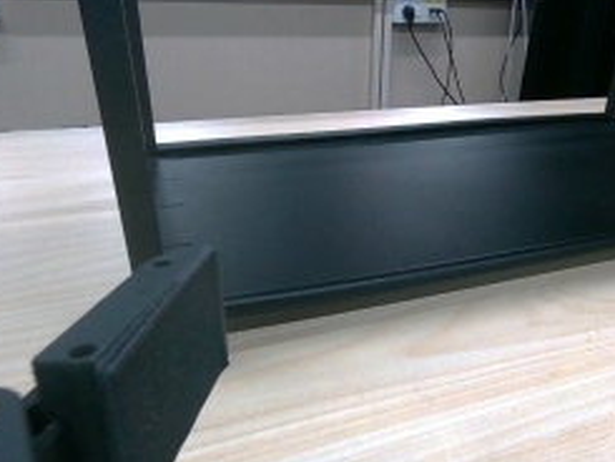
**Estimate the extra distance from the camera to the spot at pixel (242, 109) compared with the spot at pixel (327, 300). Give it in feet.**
Just about 4.3ft.

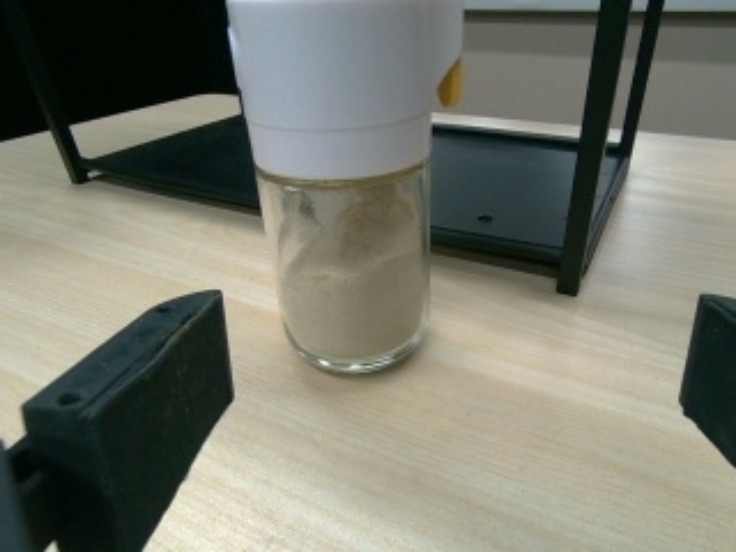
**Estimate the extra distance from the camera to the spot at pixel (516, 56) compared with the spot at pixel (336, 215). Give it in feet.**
Just about 4.2ft.

